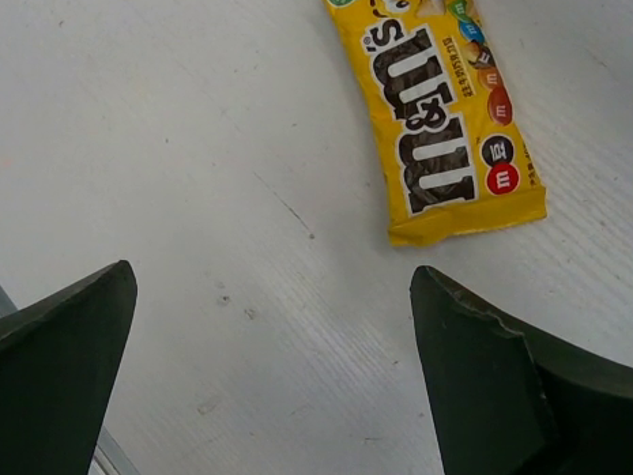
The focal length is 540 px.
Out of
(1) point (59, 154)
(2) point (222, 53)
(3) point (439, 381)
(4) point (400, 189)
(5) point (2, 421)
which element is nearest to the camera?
(5) point (2, 421)

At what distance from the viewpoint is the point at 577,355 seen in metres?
0.089

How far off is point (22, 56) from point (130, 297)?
0.719 ft

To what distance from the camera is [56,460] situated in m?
0.101

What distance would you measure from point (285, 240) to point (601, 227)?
0.431 feet

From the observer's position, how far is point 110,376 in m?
0.131

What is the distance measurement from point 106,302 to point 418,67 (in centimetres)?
14.9

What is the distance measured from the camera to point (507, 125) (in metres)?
0.202

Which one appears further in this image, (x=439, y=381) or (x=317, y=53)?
(x=317, y=53)

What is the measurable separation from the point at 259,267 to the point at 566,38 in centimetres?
16.3

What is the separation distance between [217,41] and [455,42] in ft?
0.381

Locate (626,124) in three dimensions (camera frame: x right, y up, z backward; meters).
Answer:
(0.120, 0.044, -0.208)

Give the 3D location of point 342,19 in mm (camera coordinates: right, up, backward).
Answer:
(11, 90, -217)

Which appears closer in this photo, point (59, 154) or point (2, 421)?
point (2, 421)

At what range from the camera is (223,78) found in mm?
255

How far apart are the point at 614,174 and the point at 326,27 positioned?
13.6 centimetres

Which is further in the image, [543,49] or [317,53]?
[317,53]

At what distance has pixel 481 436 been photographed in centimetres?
9.9

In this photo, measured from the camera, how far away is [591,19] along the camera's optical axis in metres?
0.210

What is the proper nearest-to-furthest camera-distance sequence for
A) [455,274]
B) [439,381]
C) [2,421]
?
[2,421] < [439,381] < [455,274]

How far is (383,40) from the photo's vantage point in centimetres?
21.2

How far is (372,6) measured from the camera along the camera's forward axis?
21.2 centimetres

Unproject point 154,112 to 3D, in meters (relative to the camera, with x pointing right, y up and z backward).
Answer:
(-0.083, 0.064, -0.267)
